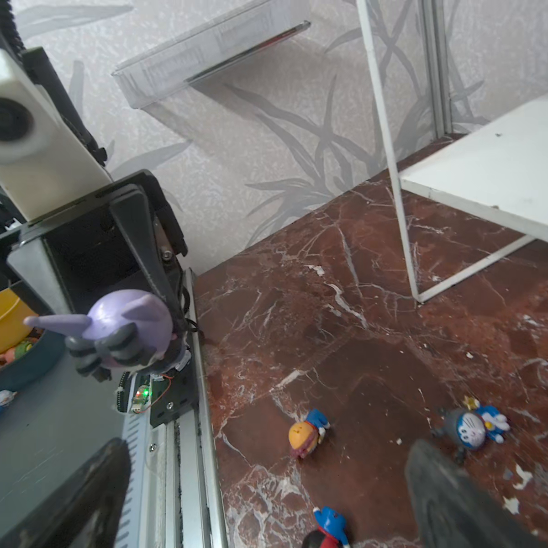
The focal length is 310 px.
Would the lavender pointed-ear toy at [126, 332] need a longer hook than the grey-headed toy at [471, 427] to pull it in to the camera?
no

Judging sizes from this photo as if everything were the same distance away, would you overestimate or underestimate the size of the orange-headed toy at [304, 434] relative to the lavender pointed-ear toy at [126, 332]?
underestimate

Sliding a ruler held flat across the picture from its top edge downward, which of the lavender pointed-ear toy at [126, 332] or the grey-headed toy at [471, 427] does the ruler reach first?
the lavender pointed-ear toy

Which half of the frame is the worse place to drop a tool that must not touch the grey-headed toy at [471, 427], right or left?
right

Panning a tight window horizontally from the lavender pointed-ear toy at [126, 332] toward the black-red toy at [326, 526]: is that a pan to the left or right?
right

If the photo were cut along a vertical line running between the orange-headed toy at [304, 434] and the lavender pointed-ear toy at [126, 332], which piece would hold the orange-headed toy at [304, 434], the right or left one?
right

